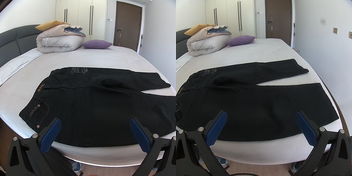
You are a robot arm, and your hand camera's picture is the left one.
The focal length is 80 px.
Is it the case that the rolled duvet seen at (59, 42) lies farther from the camera than the bed seen at (108, 61)? (yes/no)
=> Yes.
Is it the case that the surface at (62, 72) lies farther from the camera than the purple cushion seen at (97, 44)? (yes/no)
=> No.
Is it the case that the surface at (107, 45) lies farther from the camera than the surface at (93, 28)? (yes/no)
=> No.
Is it the case that the surface at (118, 103) lies farther from the camera than the surface at (74, 30)? (yes/no)
=> No.
Is it the case that the surface at (92, 130) lies farther from the camera than the surface at (143, 33)? (yes/no)
=> No.
what is distance between the bed seen at (108, 61) and the surface at (118, 103)
Report lengths in millimeters.
=> 447mm.
Find the distance between the rolled duvet seen at (59, 42) and the purple cushion seen at (97, 44). Report lengths in millimeters.
=> 506mm.
